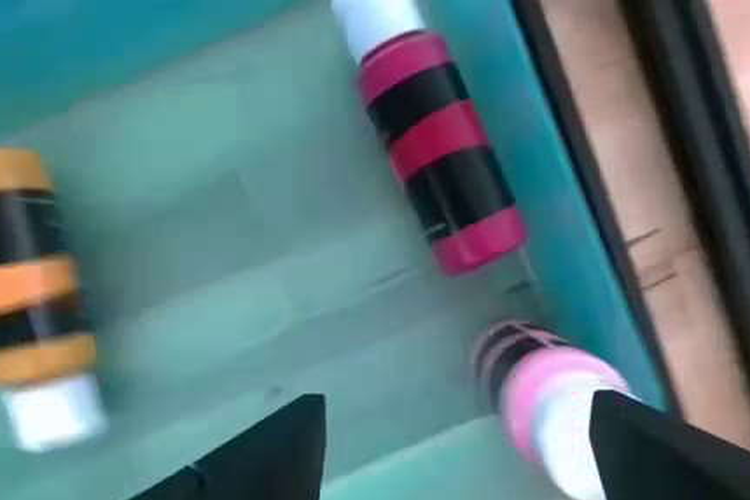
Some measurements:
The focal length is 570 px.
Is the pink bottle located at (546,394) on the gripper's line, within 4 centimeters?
yes
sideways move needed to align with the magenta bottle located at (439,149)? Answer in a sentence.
The TCP must translate sideways to align with the magenta bottle located at (439,149), by 0.3 centimeters to the left.
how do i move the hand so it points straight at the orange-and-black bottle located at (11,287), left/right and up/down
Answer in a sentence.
Along its own axes, the gripper should go toward the orange-and-black bottle located at (11,287) by 14.0 centimeters to the left and 0.1 centimeters up.
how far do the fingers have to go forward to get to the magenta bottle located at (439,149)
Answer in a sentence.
Measured along the approach axis, the fingertips are short of the magenta bottle located at (439,149) by 9.0 centimeters.
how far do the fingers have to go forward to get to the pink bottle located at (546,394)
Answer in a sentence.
The remaining forward travel before the fingers are even with the pink bottle located at (546,394) is 2.7 centimeters.
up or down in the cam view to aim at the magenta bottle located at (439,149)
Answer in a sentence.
For the jaws to point directly at the magenta bottle located at (439,149), the camera frame direction is up.
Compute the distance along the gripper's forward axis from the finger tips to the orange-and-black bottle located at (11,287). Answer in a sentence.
The orange-and-black bottle located at (11,287) lies ahead of the gripper tips, along the gripper axis, by 7.5 centimeters.
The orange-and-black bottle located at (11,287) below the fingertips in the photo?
No.
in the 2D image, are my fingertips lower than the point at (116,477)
No.
